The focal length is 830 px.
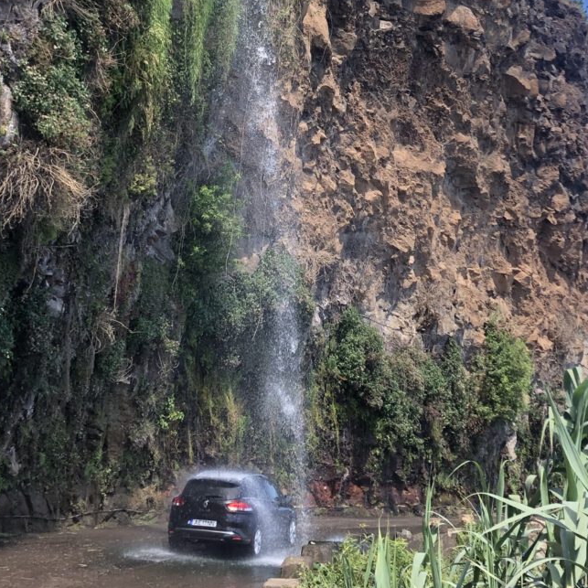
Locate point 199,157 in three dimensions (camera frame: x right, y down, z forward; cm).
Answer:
(-208, -300, 1813)

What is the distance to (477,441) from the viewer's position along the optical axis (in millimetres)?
28562

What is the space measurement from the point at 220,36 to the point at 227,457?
31.8ft

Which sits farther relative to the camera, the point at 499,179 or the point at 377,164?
the point at 499,179

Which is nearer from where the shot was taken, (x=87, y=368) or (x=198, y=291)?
(x=87, y=368)

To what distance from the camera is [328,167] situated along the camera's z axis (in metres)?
23.9

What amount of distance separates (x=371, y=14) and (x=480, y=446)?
48.3ft

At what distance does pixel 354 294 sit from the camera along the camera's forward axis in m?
24.9

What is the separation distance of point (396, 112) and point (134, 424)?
48.2 ft

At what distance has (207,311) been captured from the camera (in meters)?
18.9

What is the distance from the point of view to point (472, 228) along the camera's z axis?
31319 mm

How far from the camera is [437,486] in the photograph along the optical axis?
2609 centimetres

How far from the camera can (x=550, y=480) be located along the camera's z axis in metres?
5.10

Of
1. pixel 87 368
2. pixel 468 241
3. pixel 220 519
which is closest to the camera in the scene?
pixel 220 519

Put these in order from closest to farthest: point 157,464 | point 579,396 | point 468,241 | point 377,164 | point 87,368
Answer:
point 579,396 < point 87,368 < point 157,464 < point 377,164 < point 468,241

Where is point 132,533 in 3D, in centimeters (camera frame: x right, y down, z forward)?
(-298, 439, 1553)

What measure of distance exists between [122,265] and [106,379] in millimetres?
2200

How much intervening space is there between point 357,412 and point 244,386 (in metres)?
4.82

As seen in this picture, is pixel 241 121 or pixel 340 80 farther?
pixel 340 80

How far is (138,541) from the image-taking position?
1441cm

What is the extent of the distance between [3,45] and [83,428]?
771 centimetres

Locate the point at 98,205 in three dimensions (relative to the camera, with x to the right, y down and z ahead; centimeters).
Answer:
(-344, -156, 1442)

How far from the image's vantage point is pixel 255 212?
20920 mm
